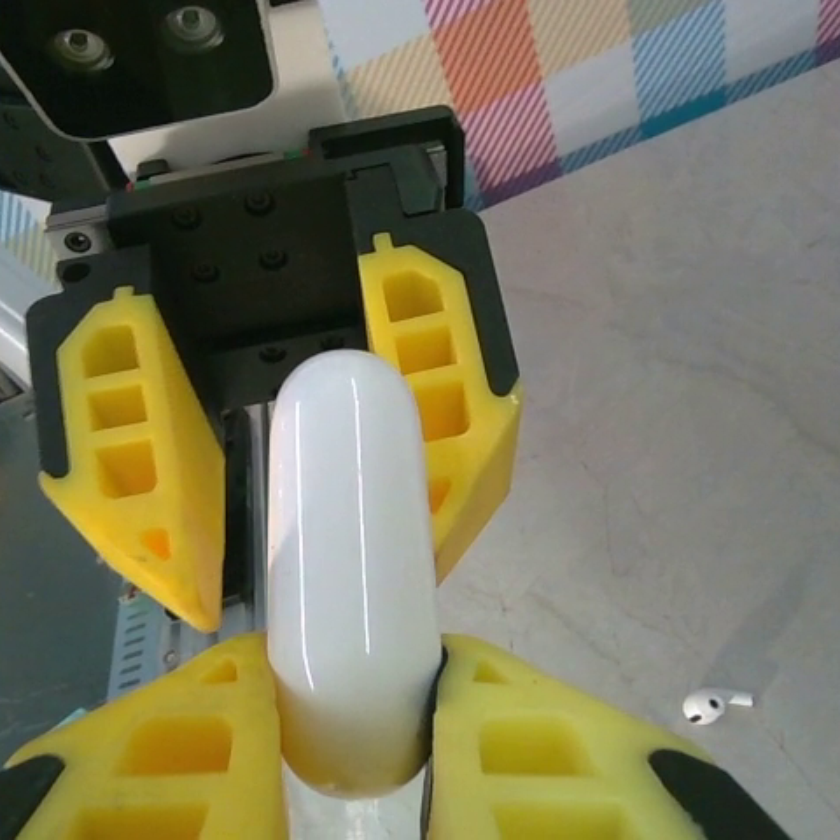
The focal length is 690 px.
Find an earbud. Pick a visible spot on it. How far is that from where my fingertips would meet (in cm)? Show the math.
Where the fingertips would meet: pixel (354, 681), depth ≈ 9.3 cm
Earbud: pixel (704, 707), depth ≈ 32.2 cm
Forward = object depth − fingertip depth = 32.2 − 9.3 = 22.9 cm
Right of the fingertips ≈ 16.9 cm
Down from the fingertips ≈ 10.0 cm
Total distance = √(forward² + right² + down²) = √(22.9² + 16.9² + 10.0²) = 30.2 cm
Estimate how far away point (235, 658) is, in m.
0.084
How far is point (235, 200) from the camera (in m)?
0.146
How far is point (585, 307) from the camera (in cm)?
54.8
